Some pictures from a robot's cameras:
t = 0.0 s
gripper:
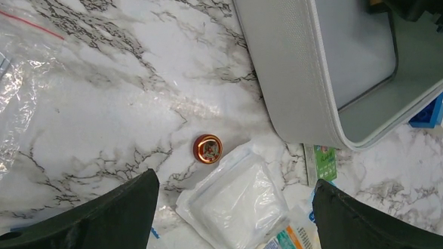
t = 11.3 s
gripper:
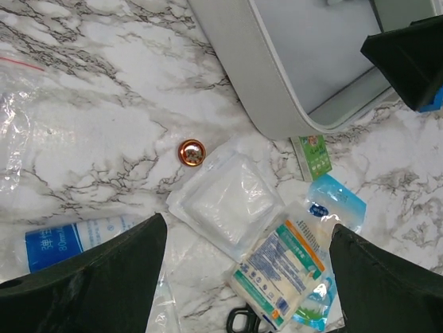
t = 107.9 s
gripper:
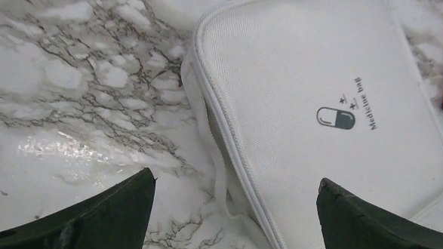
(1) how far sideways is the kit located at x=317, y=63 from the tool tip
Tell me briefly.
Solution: Probably 72 millimeters to the right.
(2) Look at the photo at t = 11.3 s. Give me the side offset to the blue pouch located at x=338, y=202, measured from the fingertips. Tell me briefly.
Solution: 110 millimeters to the right, approximately.
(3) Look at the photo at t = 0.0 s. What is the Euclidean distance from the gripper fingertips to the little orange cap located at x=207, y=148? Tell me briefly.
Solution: I estimate 110 millimeters.
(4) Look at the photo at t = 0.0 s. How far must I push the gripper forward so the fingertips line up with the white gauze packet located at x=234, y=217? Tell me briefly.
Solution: About 39 millimeters, forward only.
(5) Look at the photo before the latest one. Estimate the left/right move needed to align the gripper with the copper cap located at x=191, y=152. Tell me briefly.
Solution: Best guess: 56 millimeters to the left.
